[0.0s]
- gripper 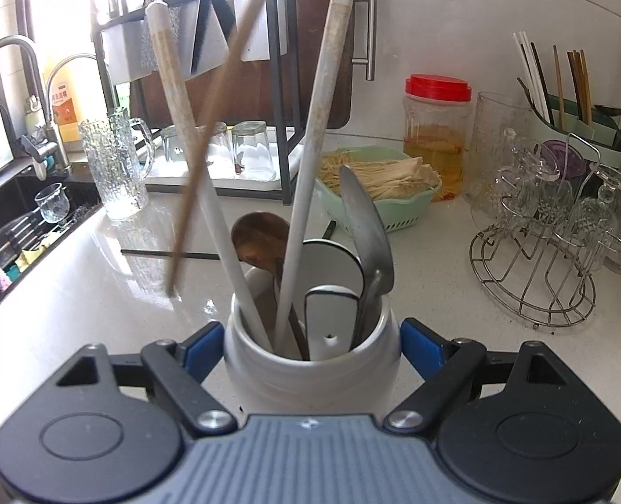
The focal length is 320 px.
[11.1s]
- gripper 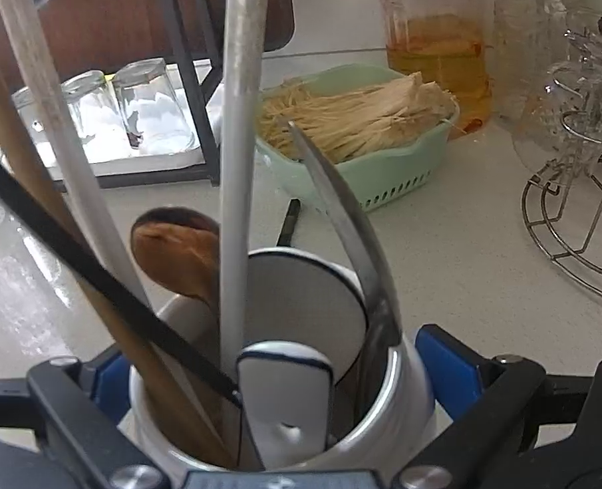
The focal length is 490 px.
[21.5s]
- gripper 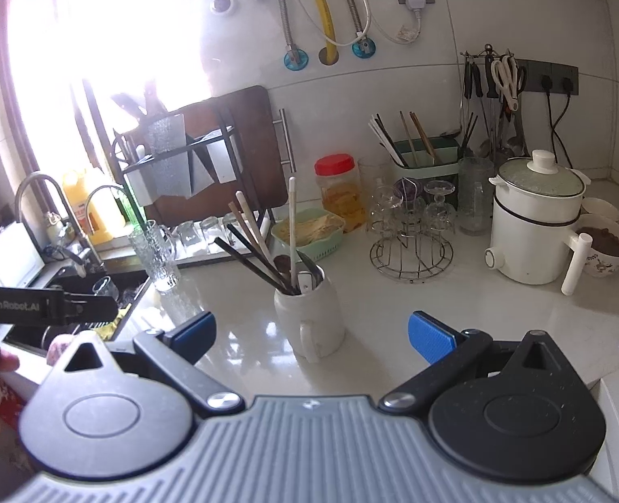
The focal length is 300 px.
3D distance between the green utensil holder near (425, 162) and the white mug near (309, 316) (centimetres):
46
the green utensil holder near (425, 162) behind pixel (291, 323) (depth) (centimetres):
23
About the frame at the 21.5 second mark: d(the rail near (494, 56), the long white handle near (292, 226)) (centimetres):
55
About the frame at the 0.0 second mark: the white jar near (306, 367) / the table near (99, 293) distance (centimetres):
31
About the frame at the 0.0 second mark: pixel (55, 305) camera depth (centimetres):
29
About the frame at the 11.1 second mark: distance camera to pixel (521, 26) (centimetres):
36
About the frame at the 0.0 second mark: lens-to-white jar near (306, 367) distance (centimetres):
10
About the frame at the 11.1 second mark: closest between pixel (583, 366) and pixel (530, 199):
pixel (583, 366)
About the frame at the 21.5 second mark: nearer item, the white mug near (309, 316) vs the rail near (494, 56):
white mug
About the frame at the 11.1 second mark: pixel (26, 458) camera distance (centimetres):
5
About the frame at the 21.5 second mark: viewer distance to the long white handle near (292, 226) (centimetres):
38
